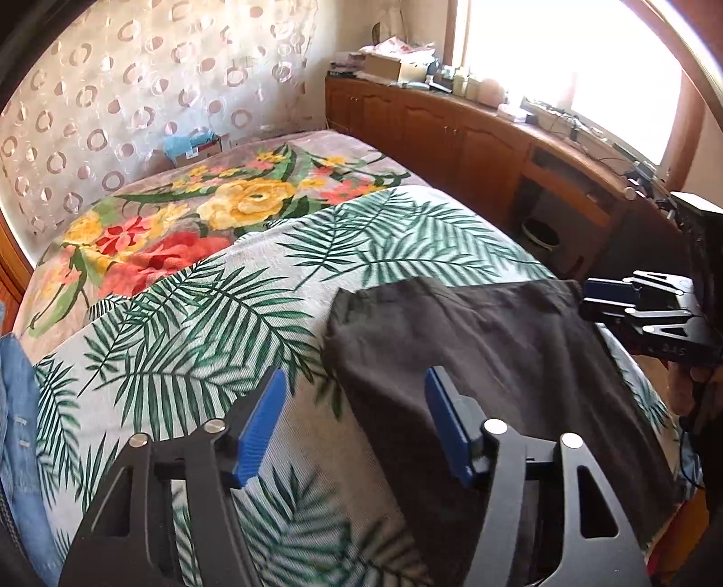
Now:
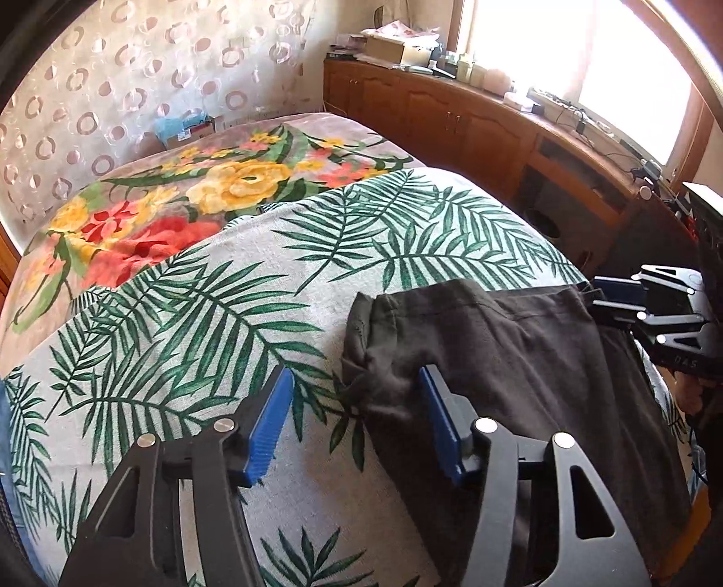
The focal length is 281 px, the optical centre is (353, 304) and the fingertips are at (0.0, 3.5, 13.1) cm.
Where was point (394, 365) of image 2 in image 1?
[365, 339]
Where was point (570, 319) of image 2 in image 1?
[529, 309]
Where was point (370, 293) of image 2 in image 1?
[351, 289]
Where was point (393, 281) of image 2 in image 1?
[370, 280]
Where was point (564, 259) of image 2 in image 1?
[532, 259]
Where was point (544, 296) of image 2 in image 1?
[504, 289]
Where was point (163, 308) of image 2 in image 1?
[189, 303]
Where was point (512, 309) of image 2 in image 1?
[471, 299]
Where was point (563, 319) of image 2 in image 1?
[521, 308]
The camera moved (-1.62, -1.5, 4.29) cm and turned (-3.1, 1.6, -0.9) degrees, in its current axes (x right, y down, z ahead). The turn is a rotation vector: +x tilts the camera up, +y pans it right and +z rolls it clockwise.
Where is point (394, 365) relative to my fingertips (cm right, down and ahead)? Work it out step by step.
In image 1: (365, 339)
Lens distortion: small
Without the rotation = (365, 339) rotated by (3.1, -1.6, 0.9) degrees = (357, 324)
Parallax in y = 324 - 365 = -41 px
Pixels from centre = 324 - 304 = 20 px
Depth = (focal length * move down - pixels from centre * move ahead) / parallax = (281 * (-1.5) - 20 * 4.29) / (-41) = (-421.5 - 85.8) / (-41) = -507.3 / (-41) = 12.4 cm
Right of the camera = (x - centre x) * depth / focal length = (394 - 353) * 12.4 / 281 = 1.8 cm
Down from the camera = (y - centre y) * depth / focal length = (365 - 304) * 12.4 / 281 = 2.7 cm
Offset = (right, down, depth) - fingertips = (1.8, 2.7, 12.4) - (0.0, 3.5, 13.1) = (1.8, -0.8, -0.7) cm
Is that point where the fingertips would close? yes
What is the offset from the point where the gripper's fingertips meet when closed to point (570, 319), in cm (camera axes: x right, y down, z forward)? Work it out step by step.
In image 1: (529, 309)
Lens distortion: too large to triangulate
Depth ~ 14.4 cm
Right of the camera ~ 14.3 cm
Down from the camera ~ 1.0 cm
Offset = (right, down, depth) - fingertips = (14.3, 1.0, 14.4) - (0.0, 3.5, 13.1) = (14.3, -2.5, 1.3) cm
Is that point where the fingertips would close? no
